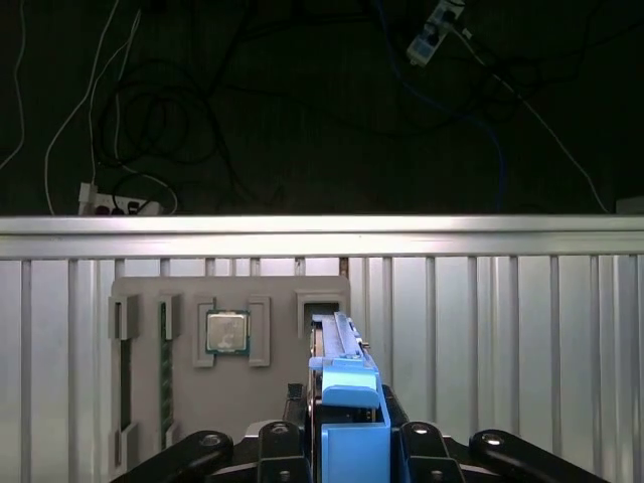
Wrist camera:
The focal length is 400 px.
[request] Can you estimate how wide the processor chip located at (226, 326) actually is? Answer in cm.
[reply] 3.5
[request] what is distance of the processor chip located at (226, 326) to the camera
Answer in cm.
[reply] 33.4
